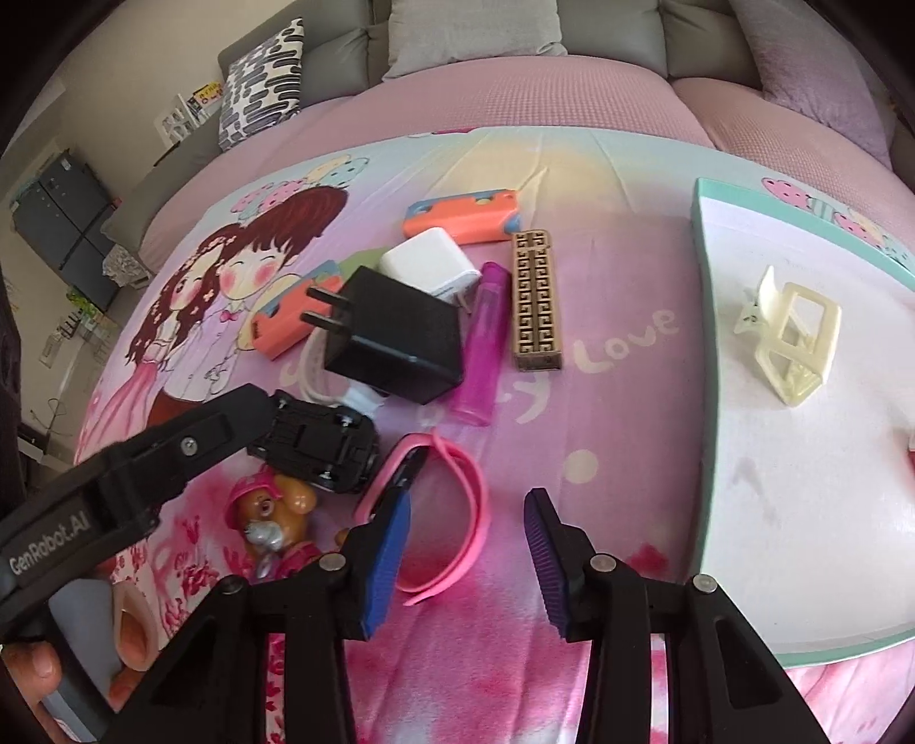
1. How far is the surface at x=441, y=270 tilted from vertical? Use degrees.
roughly 84 deg
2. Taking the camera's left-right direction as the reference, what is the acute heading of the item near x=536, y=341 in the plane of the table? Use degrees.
roughly 85 deg
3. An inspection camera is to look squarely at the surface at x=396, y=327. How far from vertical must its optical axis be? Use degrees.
roughly 53 deg
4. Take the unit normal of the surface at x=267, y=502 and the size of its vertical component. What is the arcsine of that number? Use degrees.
roughly 56 deg
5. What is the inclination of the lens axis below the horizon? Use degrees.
roughly 58 deg
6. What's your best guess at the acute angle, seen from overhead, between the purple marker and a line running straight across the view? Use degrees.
roughly 77 deg
